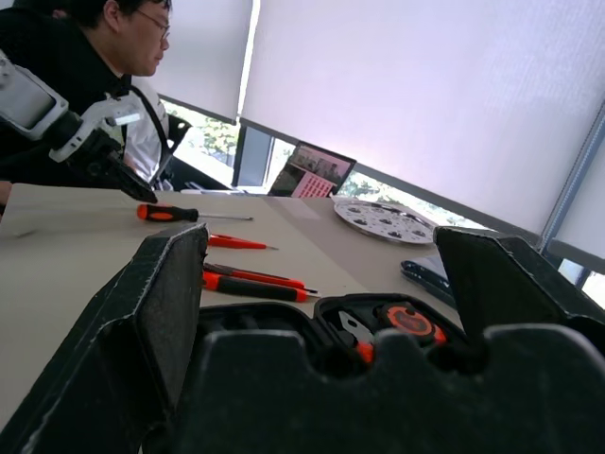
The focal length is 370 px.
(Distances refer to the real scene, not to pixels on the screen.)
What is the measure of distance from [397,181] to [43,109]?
881 mm

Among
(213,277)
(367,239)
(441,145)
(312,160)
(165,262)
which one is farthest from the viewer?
(312,160)

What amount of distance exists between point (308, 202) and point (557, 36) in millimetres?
615

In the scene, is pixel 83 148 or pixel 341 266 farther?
pixel 341 266

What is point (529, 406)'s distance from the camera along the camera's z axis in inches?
1.62

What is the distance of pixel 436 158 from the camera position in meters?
0.998

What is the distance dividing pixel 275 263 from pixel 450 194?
648 mm

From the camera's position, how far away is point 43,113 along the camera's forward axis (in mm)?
407

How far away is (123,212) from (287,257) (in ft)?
0.800

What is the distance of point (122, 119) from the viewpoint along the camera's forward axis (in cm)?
47.7

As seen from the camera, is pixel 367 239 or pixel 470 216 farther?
pixel 470 216

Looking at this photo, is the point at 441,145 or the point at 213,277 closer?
the point at 213,277

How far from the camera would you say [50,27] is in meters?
0.772

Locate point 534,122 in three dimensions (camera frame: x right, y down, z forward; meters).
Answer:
(0.510, -0.215, 0.813)

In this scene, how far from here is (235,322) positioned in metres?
0.325

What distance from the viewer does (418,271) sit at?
52.3 cm

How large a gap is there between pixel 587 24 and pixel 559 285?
3.065 feet

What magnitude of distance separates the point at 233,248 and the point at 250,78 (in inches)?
50.59

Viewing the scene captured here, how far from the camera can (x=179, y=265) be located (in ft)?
0.256

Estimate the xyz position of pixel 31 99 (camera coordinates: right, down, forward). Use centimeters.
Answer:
(-28.9, -13.0, 40.0)

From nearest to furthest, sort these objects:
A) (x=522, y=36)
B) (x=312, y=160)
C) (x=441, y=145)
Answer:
(x=522, y=36) → (x=441, y=145) → (x=312, y=160)

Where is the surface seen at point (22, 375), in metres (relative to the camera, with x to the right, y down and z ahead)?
(-0.190, 0.106, 0.252)

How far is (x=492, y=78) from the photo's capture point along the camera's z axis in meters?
0.878
